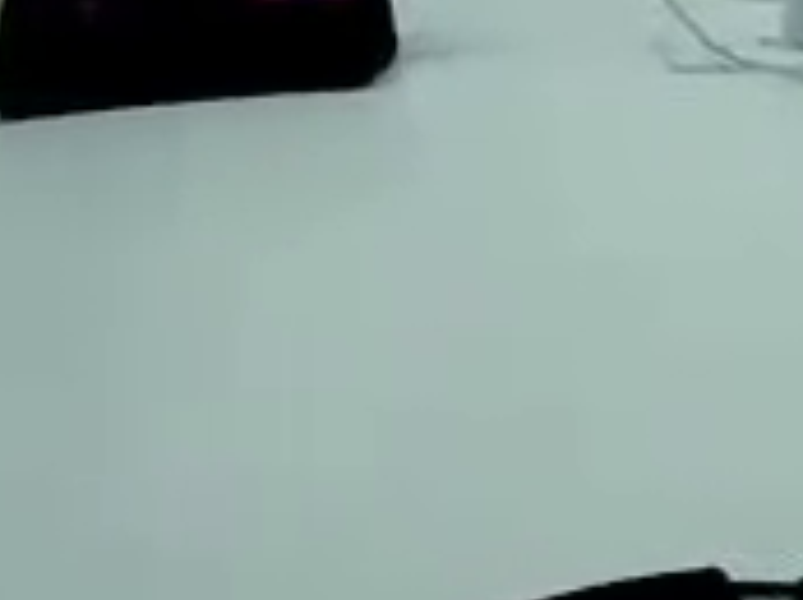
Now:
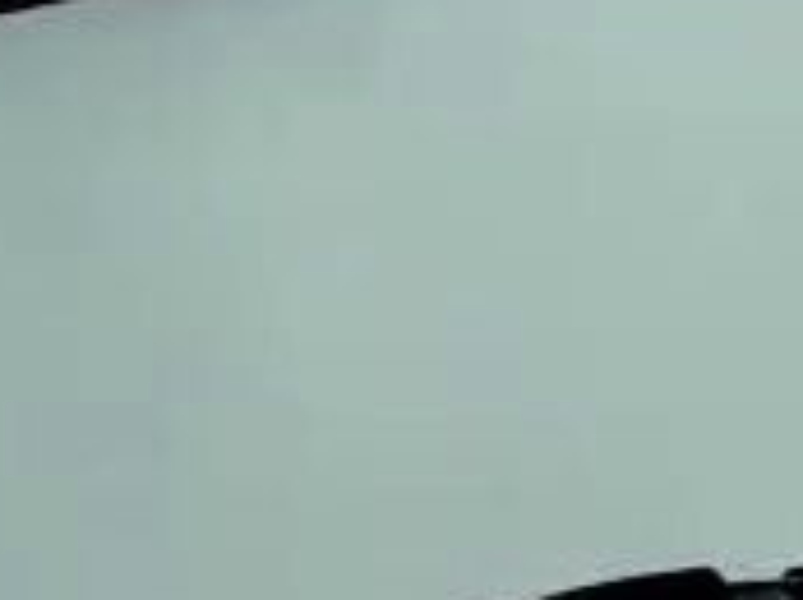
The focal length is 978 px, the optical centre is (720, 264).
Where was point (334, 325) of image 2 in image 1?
[368, 420]
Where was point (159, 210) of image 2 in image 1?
[195, 306]
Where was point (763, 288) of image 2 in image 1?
[786, 396]
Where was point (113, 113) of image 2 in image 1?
[150, 215]
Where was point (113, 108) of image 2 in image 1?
[150, 211]
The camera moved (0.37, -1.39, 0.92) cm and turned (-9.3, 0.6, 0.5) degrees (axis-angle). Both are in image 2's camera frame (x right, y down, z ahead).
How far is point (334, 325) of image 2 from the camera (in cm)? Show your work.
Match in image 1: (368, 420)
Lens distortion: too large to triangulate
Estimated depth ~ 23.8 cm
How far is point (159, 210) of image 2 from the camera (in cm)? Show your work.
Match in image 1: (195, 306)
Lens distortion: too large to triangulate
Estimated depth ~ 27.3 cm
